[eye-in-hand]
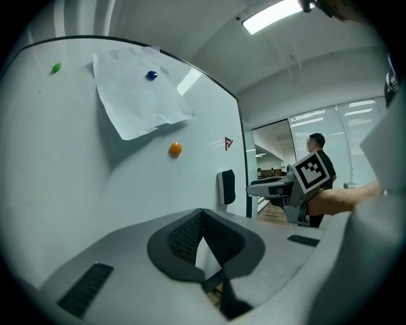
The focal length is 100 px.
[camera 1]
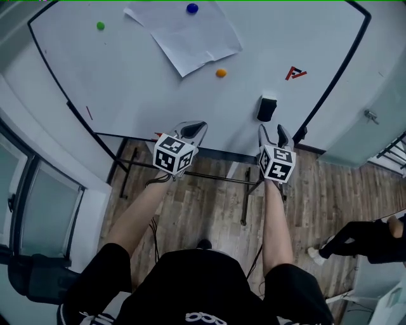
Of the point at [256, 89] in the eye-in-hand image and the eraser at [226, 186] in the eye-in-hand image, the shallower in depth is the eraser at [226, 186] in the eye-in-hand image.
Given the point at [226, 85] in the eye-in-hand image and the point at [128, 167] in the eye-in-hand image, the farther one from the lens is the point at [226, 85] in the eye-in-hand image.
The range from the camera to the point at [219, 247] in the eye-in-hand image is 7 cm.
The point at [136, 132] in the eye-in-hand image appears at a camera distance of 16 cm.
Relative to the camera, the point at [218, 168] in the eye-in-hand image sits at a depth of 33 cm.
